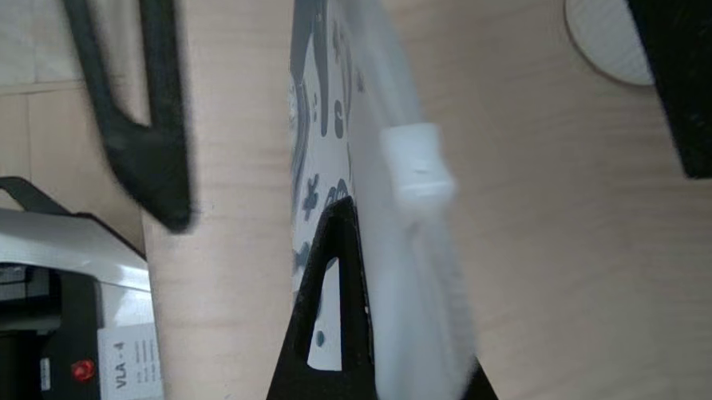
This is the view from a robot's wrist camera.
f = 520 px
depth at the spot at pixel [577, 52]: 334 mm
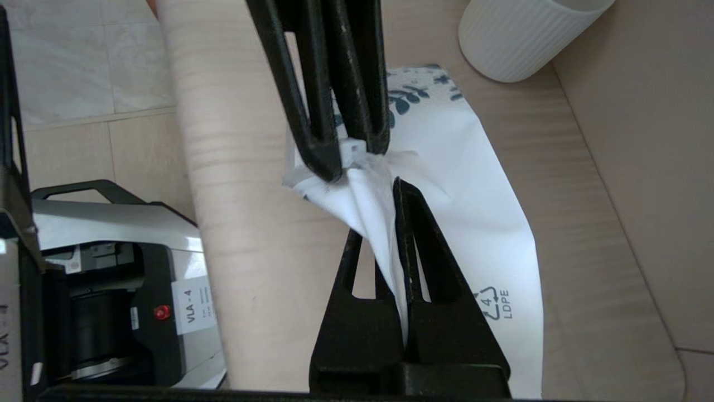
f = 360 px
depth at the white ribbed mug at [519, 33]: 295 mm
